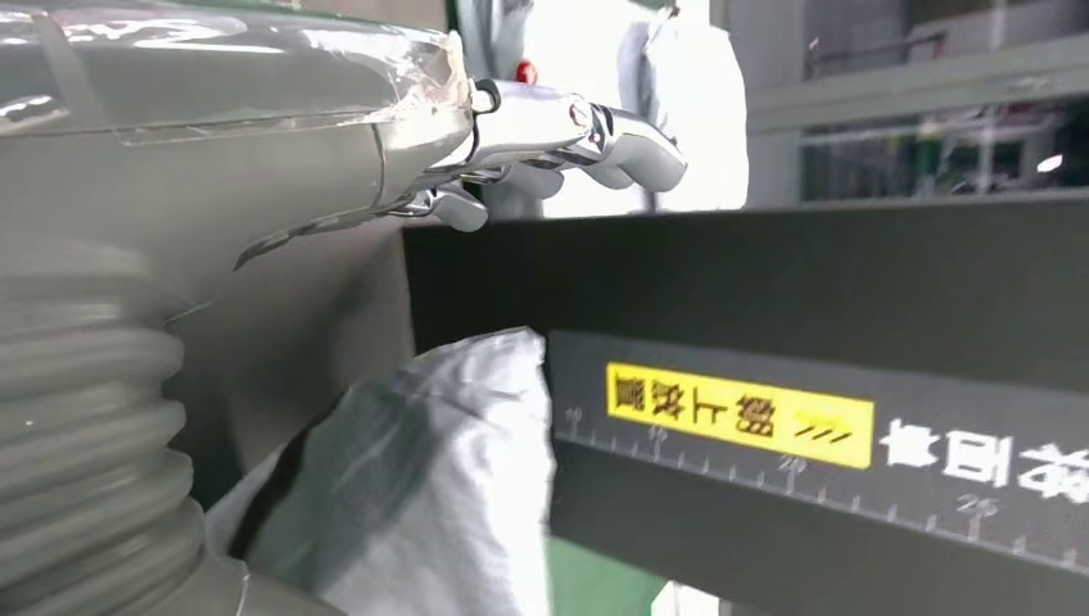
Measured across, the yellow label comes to 0.9 inches.
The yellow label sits 7.1 inches from the camera.
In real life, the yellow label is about 3.6 inches long.
